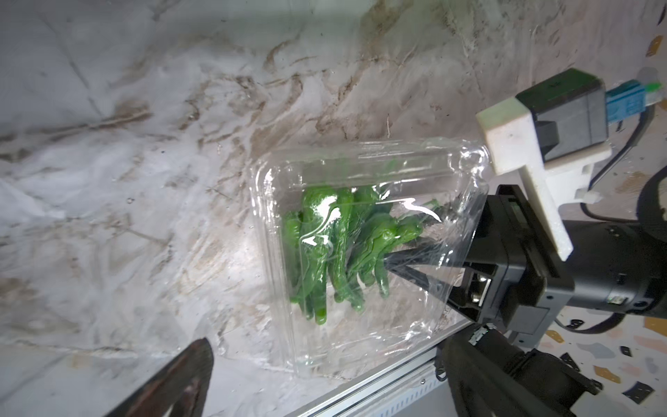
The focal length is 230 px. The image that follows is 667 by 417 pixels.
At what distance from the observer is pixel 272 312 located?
22.9cm

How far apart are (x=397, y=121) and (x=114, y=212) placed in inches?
8.95

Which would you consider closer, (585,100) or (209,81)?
(585,100)

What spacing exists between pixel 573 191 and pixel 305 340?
253mm

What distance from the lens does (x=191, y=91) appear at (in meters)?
0.147

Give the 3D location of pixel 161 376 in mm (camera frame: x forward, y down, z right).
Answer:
(71, 46, -51)

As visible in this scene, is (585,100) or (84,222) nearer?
(585,100)

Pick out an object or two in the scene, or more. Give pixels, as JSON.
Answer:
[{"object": "clear plastic container", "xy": [324, 347]}]

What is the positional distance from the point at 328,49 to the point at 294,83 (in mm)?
35

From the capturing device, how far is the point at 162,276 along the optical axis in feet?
0.579

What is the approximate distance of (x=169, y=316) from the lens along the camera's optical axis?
18.9 centimetres

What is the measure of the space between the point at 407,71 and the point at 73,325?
31.4cm

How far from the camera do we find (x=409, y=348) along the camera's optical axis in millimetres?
356

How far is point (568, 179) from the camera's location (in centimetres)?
12.4

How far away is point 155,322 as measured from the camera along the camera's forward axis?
0.609ft

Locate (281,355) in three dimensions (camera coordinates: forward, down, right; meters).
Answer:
(0.253, 0.142, -0.052)

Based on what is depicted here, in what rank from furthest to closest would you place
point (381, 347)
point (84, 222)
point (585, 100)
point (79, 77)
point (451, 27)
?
1. point (381, 347)
2. point (451, 27)
3. point (84, 222)
4. point (79, 77)
5. point (585, 100)

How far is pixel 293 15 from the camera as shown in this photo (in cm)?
15.6
